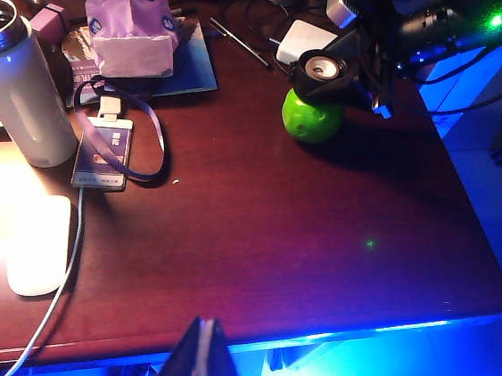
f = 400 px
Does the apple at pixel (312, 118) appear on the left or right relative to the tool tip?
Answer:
right
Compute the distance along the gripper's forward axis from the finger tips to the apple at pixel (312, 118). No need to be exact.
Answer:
40 centimeters
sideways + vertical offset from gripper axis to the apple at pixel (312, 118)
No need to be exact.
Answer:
right 9 centimeters, down 11 centimeters
